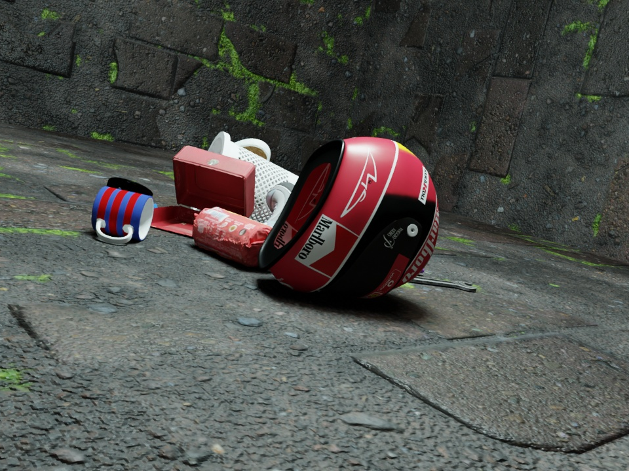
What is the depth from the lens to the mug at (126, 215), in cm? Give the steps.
Edge pixels: (91, 215), (153, 215)
Real size across the line of sight ≈ 9.9 cm
Size in pixels = 153 − 91 = 62 px
Focal length ≈ 600 px
Distance = focal length × real size / size in pixels = 600 × 9.9 / 62 = 95.8 cm
